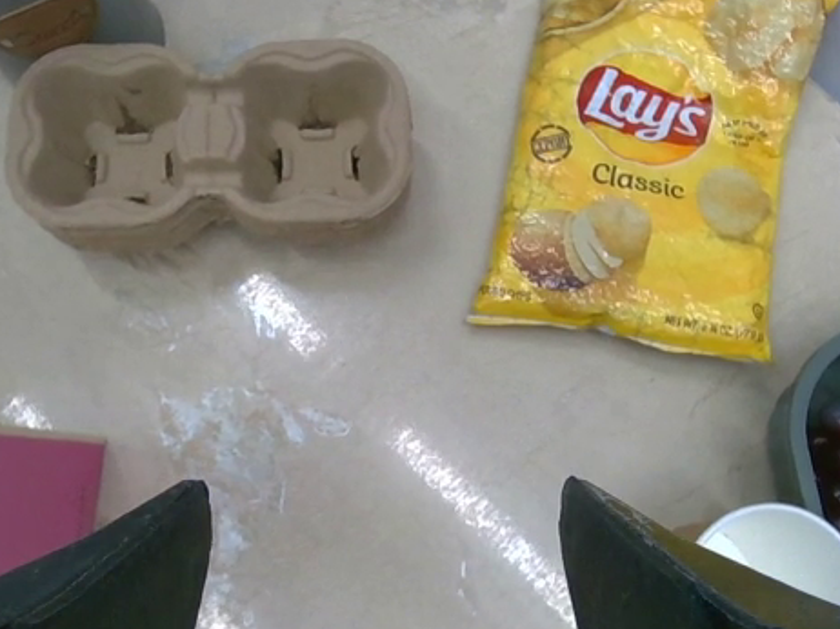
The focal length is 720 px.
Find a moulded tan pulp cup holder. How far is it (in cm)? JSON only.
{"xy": [135, 151], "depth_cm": 41.8}
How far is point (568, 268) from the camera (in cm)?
40.9
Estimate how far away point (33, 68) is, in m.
0.380
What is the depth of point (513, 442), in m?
0.426
